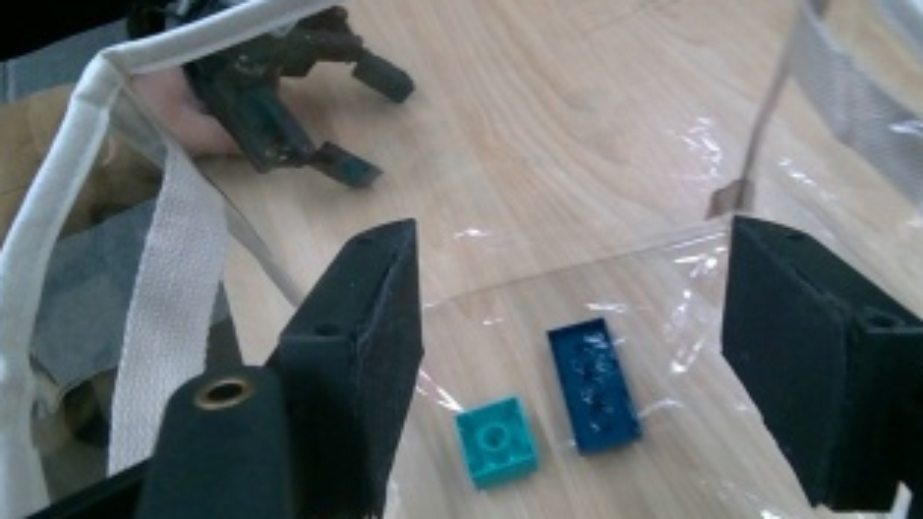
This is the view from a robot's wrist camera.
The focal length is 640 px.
1. If you measured straight from the teal brick seen at (x=496, y=440) to the dark blue brick seen at (x=594, y=384) with a ruler, what would you get?
5.5 cm.
2. Planning a pinch grasp on the teal brick seen at (x=496, y=440): how wide is it?
3.4 cm.
3. Can you tell how far the teal brick seen at (x=496, y=440) is from the camera?
30.2 cm.
